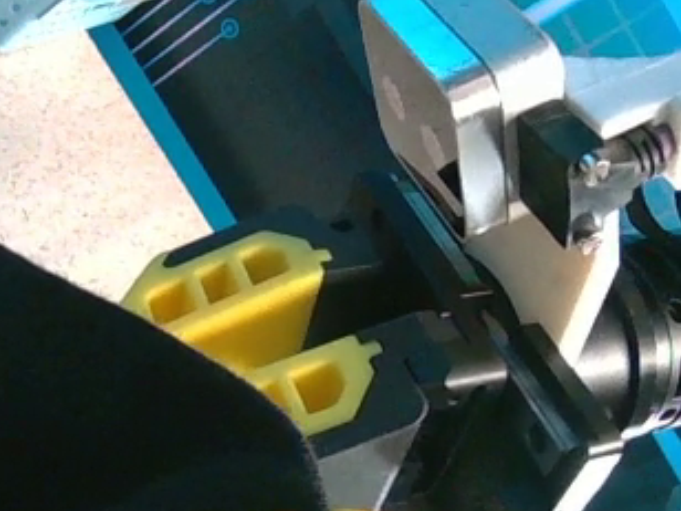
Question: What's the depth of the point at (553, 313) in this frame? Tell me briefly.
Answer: Looks like 0.181 metres.

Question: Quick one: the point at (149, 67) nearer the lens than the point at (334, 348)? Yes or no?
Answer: No

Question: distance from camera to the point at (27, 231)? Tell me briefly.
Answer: 0.561 metres or so.

